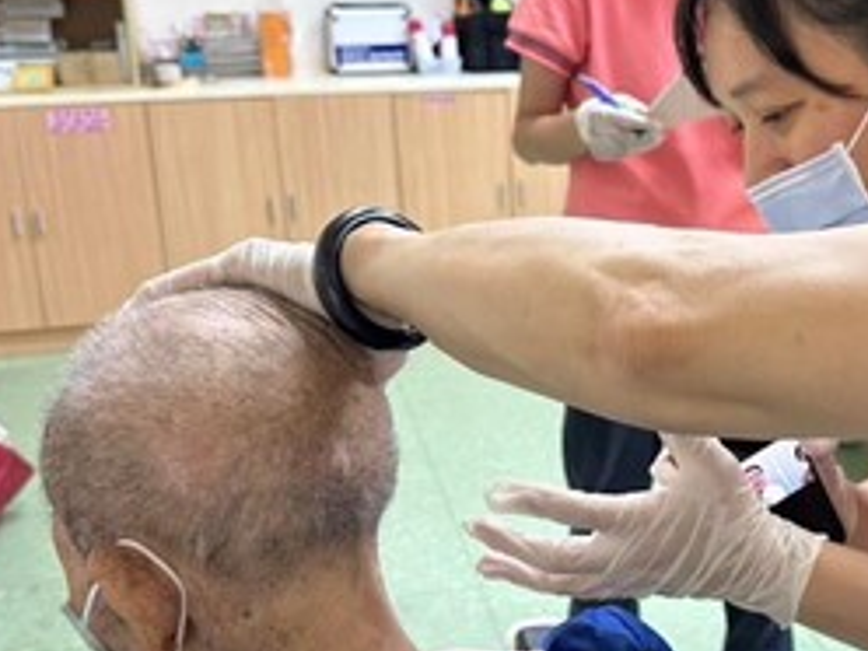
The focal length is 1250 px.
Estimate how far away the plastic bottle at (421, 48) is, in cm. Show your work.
Endpoints: (416, 15), (428, 74)
Real size ~ 23.1 cm
Size in pixels = sqrt((428 - 416)**2 + (74 - 15)**2) = 60 px
Depth = focal length * real size / size in pixels = 1250 * 23.1 / 60 = 481.2 cm
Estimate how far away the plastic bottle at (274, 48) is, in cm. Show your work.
Endpoints: (273, 10), (277, 79)
Real size ~ 26.2 cm
Size in pixels = sqrt((277 - 273)**2 + (79 - 10)**2) = 69 px
Depth = focal length * real size / size in pixels = 1250 * 26.2 / 69 = 474.6 cm
